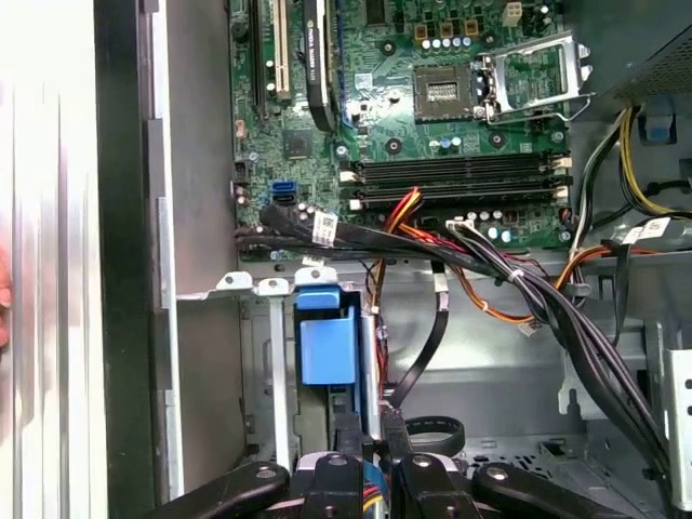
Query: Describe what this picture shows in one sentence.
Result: A black gripper reaches into an open metal computer case that holds a green circuit board, bundles of black, yellow, orange and red cables, and a bright blue plastic part.
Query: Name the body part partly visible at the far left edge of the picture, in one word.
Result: Hand
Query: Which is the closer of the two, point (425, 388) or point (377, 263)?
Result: Point (377, 263)
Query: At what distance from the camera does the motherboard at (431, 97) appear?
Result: About 12.4 inches
